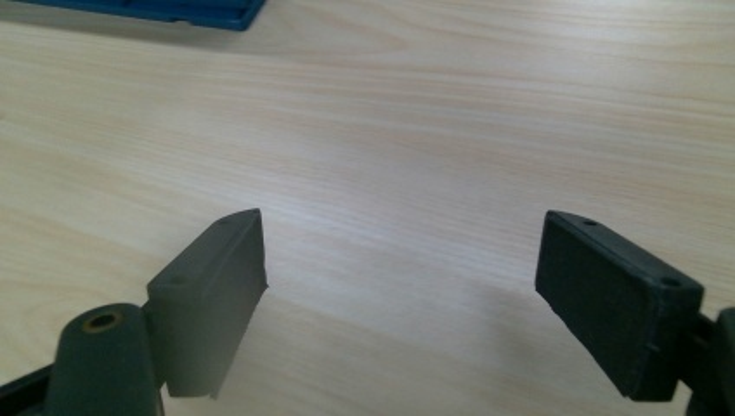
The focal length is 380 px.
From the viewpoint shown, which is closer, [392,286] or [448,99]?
[392,286]

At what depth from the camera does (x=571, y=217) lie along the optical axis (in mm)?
90

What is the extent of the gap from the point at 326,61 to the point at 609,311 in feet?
0.53

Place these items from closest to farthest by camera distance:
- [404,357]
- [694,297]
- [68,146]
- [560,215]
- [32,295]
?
[694,297] < [560,215] < [404,357] < [32,295] < [68,146]

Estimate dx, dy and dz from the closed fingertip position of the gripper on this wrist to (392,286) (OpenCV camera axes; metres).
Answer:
(0.000, 0.022, 0.021)

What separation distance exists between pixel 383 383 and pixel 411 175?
77mm

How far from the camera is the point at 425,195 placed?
14.7 centimetres

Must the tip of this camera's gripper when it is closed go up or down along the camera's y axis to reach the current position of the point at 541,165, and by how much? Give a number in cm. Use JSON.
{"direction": "up", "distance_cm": 2.3}

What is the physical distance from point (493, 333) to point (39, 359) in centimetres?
16.2

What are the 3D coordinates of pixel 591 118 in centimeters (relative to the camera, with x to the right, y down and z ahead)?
(9.1, -3.6, 15.1)

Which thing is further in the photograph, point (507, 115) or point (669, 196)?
point (507, 115)

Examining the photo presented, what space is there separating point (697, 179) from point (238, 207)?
0.17m

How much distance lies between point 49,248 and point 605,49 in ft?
0.84

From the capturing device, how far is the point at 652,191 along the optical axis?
0.443ft

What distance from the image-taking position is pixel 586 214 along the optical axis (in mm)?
135

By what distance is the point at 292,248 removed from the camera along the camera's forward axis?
145mm

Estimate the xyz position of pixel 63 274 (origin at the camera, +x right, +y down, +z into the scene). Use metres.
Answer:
(-0.125, 0.028, 0.154)

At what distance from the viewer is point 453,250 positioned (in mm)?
136

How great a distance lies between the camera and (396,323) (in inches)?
5.03

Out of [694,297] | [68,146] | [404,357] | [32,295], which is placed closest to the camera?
[694,297]

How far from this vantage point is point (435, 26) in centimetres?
18.6

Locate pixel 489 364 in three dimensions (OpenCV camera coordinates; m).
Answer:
(0.039, 0.050, 0.118)

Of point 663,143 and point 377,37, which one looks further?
point 377,37

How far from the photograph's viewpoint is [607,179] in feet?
0.46

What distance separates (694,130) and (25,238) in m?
0.28

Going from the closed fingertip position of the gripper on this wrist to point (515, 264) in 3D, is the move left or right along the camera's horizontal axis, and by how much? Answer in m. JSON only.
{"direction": "right", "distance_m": 0.043}

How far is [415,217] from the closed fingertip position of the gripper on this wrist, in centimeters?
3.3
